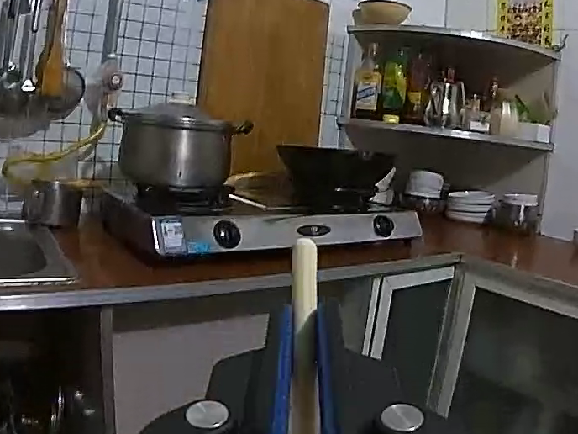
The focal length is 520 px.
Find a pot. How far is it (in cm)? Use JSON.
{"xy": [175, 144], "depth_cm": 101.6}
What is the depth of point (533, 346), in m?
1.142
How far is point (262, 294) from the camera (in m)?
1.005
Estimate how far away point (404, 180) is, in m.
1.878
